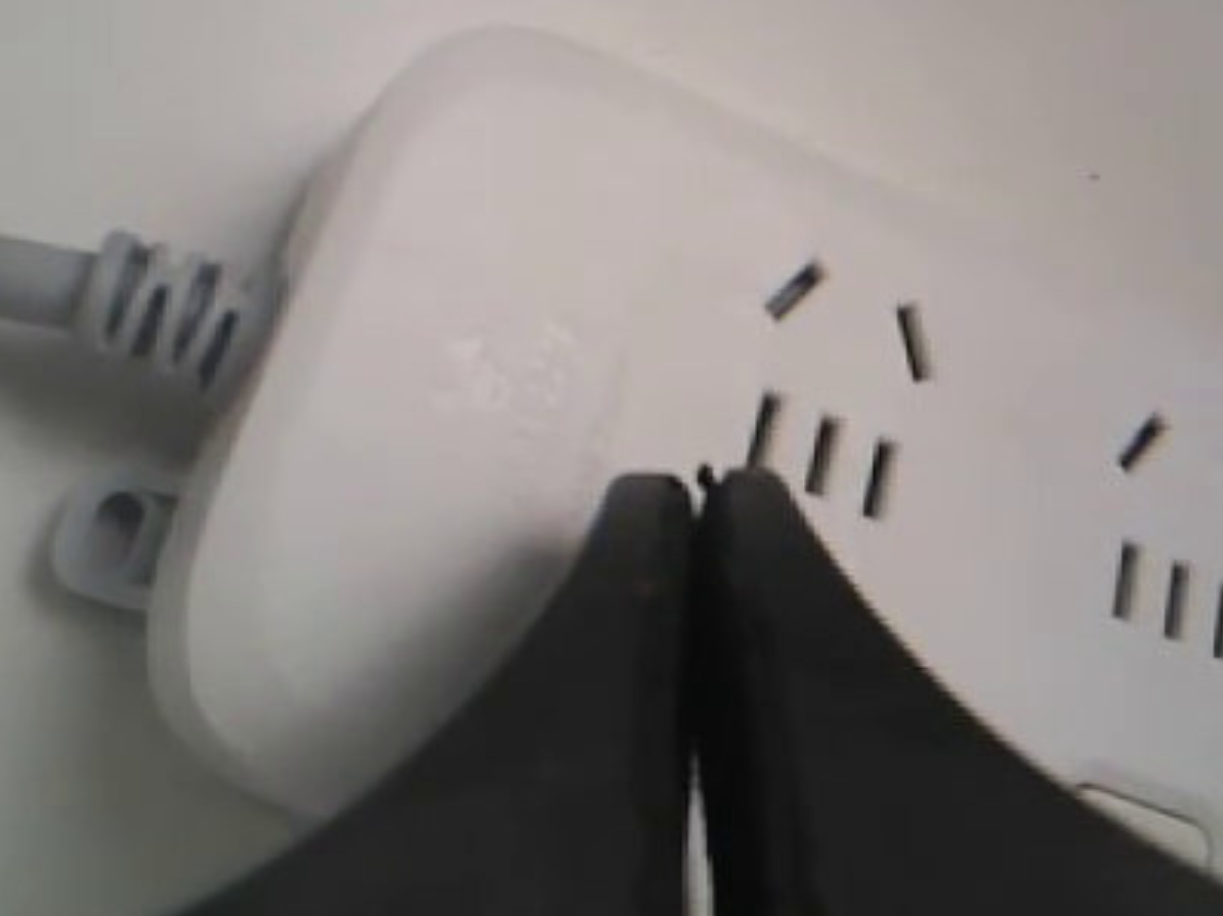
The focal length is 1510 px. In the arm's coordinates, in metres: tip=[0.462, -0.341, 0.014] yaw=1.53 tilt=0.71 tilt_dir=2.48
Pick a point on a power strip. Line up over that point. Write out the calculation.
Power strip: at (471, 348)
Spot straight below the gripper: (501, 624)
Error right in the image ≈ -0.012 m
Error up in the image ≈ 0.026 m
Image right, in the arm's axes = (cos(yaw), sin(yaw)) = (cos(1.53), sin(1.53)) = (0.041, 0.999)
Image up, in the arm's axes = (-sin(yaw), cos(yaw)) = (-0.999, 0.041)
Move = error right × image right + error up × image up = -0.012 × (0.041, 0.999) + 0.026 × (-0.999, 0.041) = (-0.026, -0.011) m
Target = tip + move = (0.462, -0.341) + (-0.026, -0.011) = (0.436, -0.352) m
Length of the move = √((-0.026)² + (-0.011)²) = 0.028 m
Lined up before moving (within 0.02 m)? 0.028 ≥ 0.02, so no
